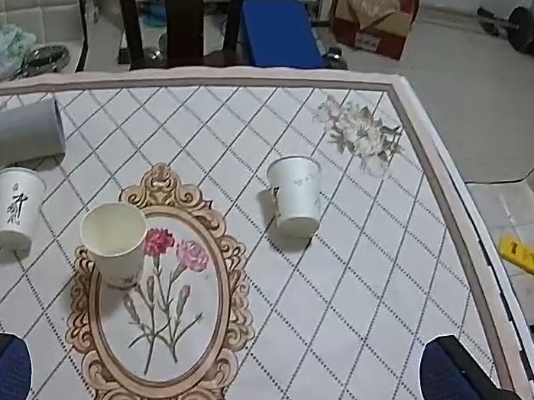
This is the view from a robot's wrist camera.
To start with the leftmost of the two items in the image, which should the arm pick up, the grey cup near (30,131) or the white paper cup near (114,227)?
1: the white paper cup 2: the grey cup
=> 2
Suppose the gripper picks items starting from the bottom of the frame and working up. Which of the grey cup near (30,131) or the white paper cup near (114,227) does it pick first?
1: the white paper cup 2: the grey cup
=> 1
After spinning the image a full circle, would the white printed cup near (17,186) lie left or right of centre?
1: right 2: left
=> 2
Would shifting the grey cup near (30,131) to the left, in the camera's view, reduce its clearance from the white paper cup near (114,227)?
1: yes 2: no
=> 2
